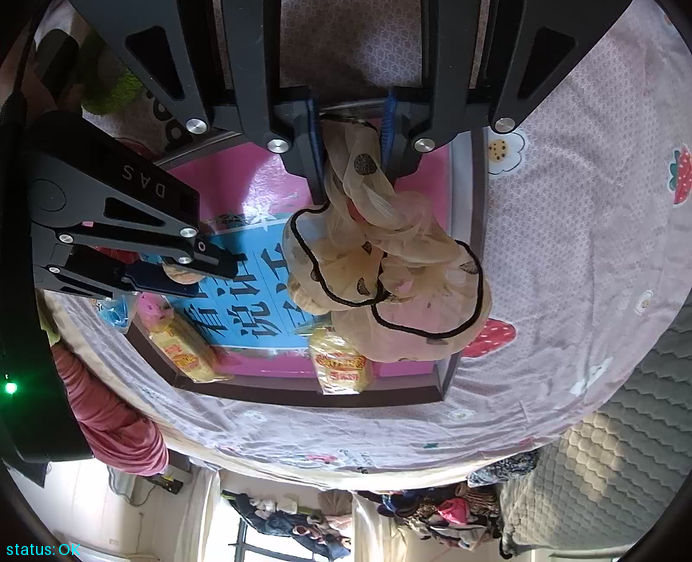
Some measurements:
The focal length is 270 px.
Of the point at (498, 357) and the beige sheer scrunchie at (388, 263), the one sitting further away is the point at (498, 357).
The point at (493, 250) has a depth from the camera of 5.9 in.
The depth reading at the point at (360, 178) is 3.6 in.
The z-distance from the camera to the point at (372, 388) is 8.9 in.
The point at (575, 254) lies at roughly 5.6 in from the camera.
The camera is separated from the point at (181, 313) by 8.0 in.
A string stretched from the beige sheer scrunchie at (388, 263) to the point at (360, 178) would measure 1.3 in.
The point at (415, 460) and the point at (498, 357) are 15.3 in apart.
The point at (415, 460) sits 17.1 in from the camera.
